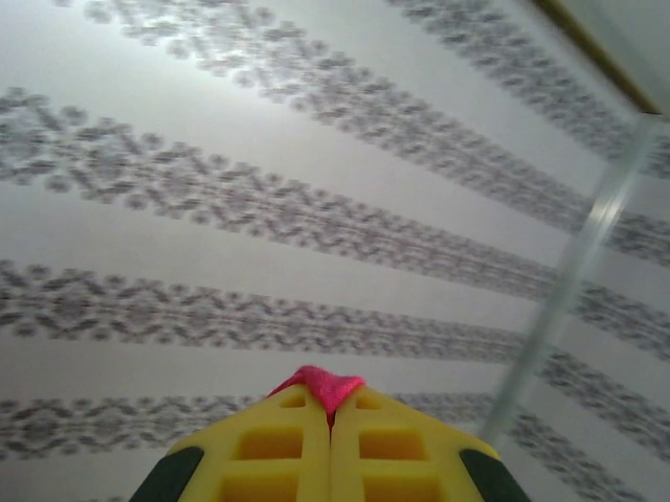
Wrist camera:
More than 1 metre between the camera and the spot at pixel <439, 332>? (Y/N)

N

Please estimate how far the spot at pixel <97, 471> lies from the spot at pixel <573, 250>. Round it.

About 0.81 metres.

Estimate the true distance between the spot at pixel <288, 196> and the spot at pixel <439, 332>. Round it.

Just about 0.36 metres.

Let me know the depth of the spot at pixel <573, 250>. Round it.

Estimated at 0.76 metres.

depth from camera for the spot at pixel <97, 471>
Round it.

Maybe 0.44 metres.

